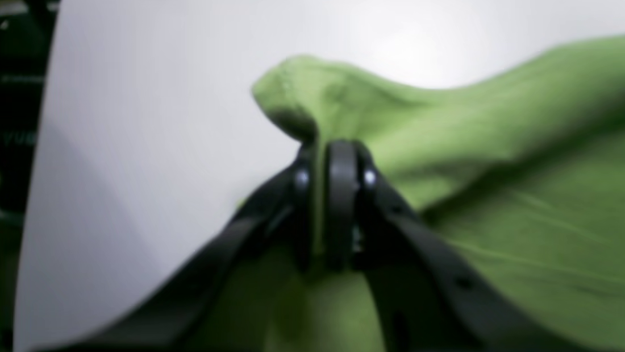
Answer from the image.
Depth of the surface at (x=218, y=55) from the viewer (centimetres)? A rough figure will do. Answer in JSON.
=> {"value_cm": 21}
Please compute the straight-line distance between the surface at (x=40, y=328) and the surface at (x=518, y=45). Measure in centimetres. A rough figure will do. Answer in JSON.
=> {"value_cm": 36}
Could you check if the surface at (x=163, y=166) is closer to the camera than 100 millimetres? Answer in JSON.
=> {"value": false}
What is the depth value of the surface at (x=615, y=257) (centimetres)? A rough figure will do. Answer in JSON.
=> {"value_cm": 15}
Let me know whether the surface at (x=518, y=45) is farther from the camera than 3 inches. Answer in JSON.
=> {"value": true}
